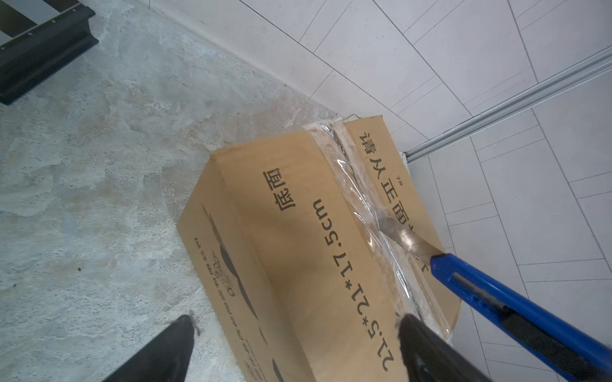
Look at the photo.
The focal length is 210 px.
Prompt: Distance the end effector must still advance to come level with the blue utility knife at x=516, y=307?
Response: 20 mm

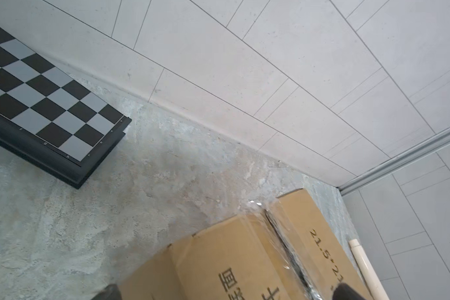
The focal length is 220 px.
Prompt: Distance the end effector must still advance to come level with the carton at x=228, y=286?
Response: 41 mm

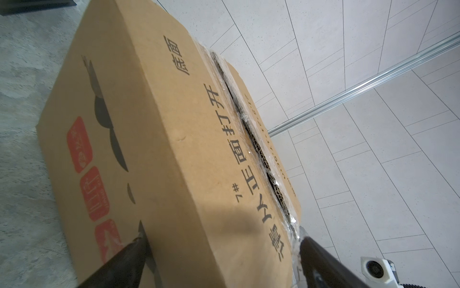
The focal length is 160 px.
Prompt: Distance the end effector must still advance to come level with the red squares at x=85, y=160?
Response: 54 mm

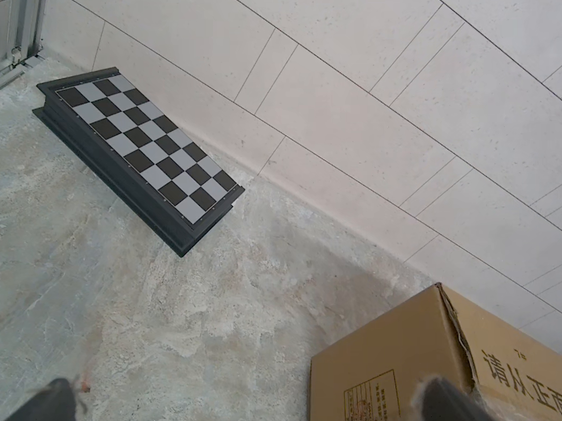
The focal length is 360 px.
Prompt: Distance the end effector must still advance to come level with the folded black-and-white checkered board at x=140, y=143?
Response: 363 mm

